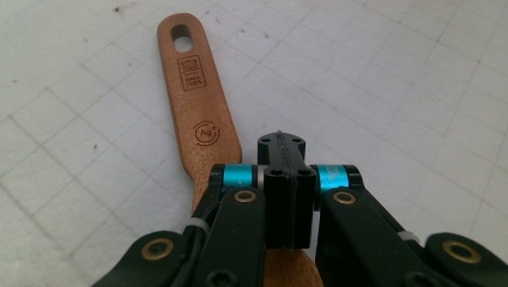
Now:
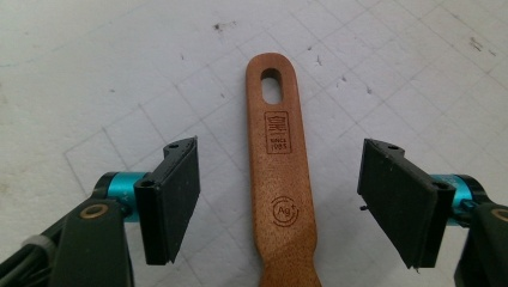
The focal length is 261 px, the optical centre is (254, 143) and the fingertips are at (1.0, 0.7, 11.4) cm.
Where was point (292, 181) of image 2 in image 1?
[210, 108]
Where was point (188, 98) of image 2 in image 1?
[96, 73]
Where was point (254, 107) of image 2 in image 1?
[167, 56]
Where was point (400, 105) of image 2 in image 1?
[296, 41]
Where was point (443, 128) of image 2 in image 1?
[336, 52]
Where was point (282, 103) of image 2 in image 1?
[192, 49]
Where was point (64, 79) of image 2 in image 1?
out of view
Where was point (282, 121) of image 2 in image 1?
[194, 63]
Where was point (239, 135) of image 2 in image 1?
[151, 94]
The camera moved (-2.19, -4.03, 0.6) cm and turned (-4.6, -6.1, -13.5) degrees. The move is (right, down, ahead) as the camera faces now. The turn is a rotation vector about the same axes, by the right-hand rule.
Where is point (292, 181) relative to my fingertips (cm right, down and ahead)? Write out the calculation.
Match in image 1: (210, 108)
Lens distortion: small
Without the rotation = (210, 108) rotated by (4.6, 6.1, 13.5) degrees = (249, 81)
Shift in y = 81 − 181 = -100 px
Pixels from centre = 81 − 143 = -62 px
Depth = (focal length × move down − pixels from centre × move ahead) / shift = (261 × (-4.03) − (-62) × 0.6) / (-100) = (-1051.83 − (-37.2)) / (-100) = -1014.63 / (-100) = 10.1 cm
Right of the camera = (x − centre x) × depth / focal length = (292 − 254) × 10.1 / 261 = 1.5 cm
Down from the camera = (y − centre y) × depth / focal length = (181 − 143) × 10.1 / 261 = 1.5 cm
From the fingertips = (right, down, depth) − fingertips = (1.5, 1.5, 10.1) − (1.0, 0.7, 11.4) = (0.5, 0.8, -1.3) cm
Between the fingers? yes
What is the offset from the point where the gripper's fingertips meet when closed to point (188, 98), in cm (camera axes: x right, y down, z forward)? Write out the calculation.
Match in image 1: (96, 73)
Lens distortion: small
Without the rotation = (96, 73) rotated by (4.6, 6.1, 13.5) degrees = (150, 23)
Shift in y = 23 − 98 = -75 px
Pixels from centre = 23 − 143 = -120 px
Depth = (focal length × move down − pixels from centre × move ahead) / shift = (261 × (-4.03) − (-120) × 0.6) / (-75) = (-1051.83 − (-72)) / (-75) = -979.83 / (-75) = 13.1 cm
Right of the camera = (x − centre x) × depth / focal length = (188 − 254) × 13.1 / 261 = -3.3 cm
Down from the camera = (y − centre y) × depth / focal length = (98 − 143) × 13.1 / 261 = -2.3 cm
From the fingertips = (right, down, depth) − fingertips = (-3.3, -2.3, 13.1) − (1.0, 0.7, 11.4) = (-4.3, -3.0, 1.7) cm
Between the fingers? no
